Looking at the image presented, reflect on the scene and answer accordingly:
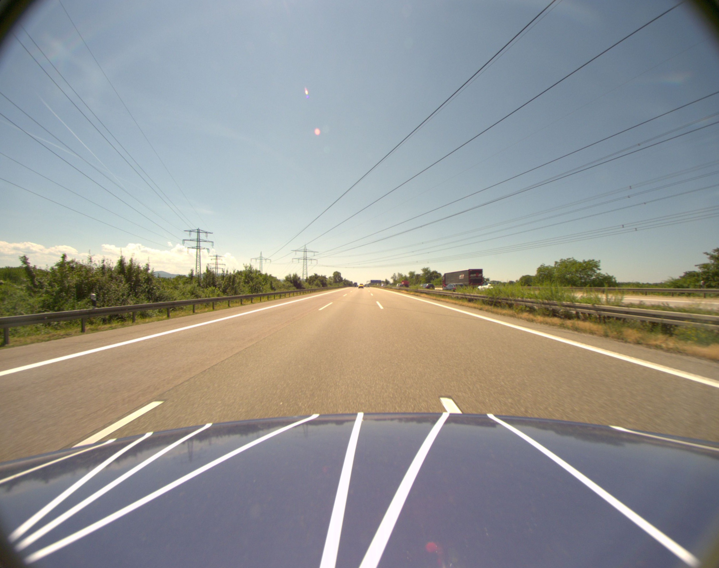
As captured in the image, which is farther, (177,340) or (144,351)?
(177,340)

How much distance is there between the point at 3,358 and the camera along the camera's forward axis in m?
6.25

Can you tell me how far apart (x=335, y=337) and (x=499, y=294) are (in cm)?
1033

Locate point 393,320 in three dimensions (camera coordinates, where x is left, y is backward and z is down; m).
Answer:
(-1.42, -10.91, 1.44)

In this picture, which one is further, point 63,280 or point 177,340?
point 63,280

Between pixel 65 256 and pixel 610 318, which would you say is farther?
pixel 65 256

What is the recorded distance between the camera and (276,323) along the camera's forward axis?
1079cm

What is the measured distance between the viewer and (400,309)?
14836mm

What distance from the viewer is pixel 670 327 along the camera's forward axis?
6.05m

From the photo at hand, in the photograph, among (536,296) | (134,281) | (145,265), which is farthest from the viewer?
(145,265)

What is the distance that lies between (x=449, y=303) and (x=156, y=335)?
1729cm

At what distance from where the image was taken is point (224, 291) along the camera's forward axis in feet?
82.4

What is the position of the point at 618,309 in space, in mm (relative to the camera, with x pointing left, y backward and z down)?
(-7743, -7582, 670)

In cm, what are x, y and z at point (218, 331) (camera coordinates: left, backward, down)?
(523, -928, 164)

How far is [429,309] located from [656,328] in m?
9.22

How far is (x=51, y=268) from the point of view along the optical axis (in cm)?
1398

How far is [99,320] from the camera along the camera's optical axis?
11.6m

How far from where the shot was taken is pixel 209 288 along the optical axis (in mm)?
23827

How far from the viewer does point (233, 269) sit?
26862 millimetres

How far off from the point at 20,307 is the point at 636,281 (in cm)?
4646

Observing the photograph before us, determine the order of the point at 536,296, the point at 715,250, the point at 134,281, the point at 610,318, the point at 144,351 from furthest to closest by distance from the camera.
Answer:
1. the point at 715,250
2. the point at 134,281
3. the point at 536,296
4. the point at 610,318
5. the point at 144,351

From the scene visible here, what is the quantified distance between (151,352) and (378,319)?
785 centimetres

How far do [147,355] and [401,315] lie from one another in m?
9.63
